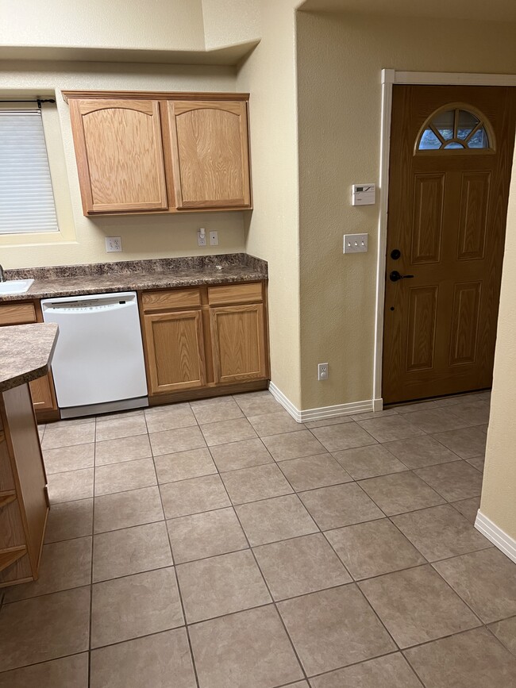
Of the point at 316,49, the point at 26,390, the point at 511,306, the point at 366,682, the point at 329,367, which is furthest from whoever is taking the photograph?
the point at 329,367

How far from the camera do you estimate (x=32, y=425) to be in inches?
90.4

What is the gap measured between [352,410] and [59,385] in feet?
6.56

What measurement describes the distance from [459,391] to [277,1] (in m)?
2.80

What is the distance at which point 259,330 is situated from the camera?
12.2ft

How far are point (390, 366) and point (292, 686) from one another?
88.1 inches

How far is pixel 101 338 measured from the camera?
11.0 feet

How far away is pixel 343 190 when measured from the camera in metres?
2.97

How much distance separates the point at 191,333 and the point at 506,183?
2351 mm

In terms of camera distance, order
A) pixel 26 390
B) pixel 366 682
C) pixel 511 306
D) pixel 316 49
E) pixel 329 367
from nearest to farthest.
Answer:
pixel 366 682, pixel 511 306, pixel 26 390, pixel 316 49, pixel 329 367

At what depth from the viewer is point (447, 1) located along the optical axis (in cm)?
258

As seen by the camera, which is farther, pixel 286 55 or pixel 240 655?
pixel 286 55

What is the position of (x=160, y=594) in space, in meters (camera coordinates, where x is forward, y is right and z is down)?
(1.89, -0.37, 0.95)

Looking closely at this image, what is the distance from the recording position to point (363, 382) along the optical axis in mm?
3359

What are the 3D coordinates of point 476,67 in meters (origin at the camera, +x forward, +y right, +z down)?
(2.98, 1.31, -1.66)

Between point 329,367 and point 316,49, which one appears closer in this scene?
point 316,49

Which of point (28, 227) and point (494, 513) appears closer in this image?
point (494, 513)

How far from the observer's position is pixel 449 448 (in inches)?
114

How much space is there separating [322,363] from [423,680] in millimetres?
1934

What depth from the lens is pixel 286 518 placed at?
7.60 ft

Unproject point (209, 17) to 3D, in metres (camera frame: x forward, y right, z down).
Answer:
(3.27, -0.32, -2.15)

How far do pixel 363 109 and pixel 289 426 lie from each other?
1977mm

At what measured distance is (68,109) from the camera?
3455mm
